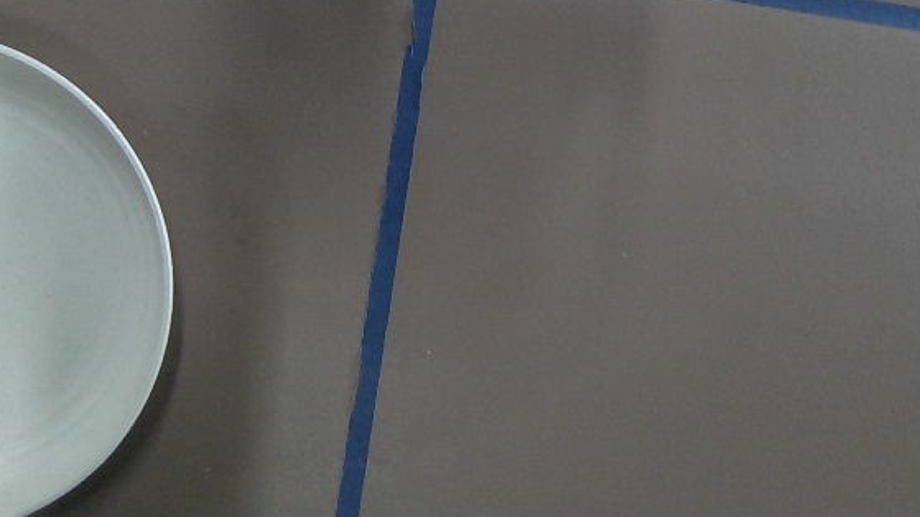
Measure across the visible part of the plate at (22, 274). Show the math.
True size ≈ 19.0 cm
Edge pixels: (21, 55), (21, 516)
Size in the image = 516 - 55 = 461 px
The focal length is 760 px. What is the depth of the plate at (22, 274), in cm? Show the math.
Distance = focal length * true size / size in the image = 760 * 19.0 / 461 = 31.3 cm
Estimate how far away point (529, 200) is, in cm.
32.8
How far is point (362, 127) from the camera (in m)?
0.325
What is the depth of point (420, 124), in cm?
32.6
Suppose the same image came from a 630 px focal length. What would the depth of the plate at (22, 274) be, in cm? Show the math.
Distance = focal length * true size / size in the image = 630 * 19.0 / 461 = 26.0 cm
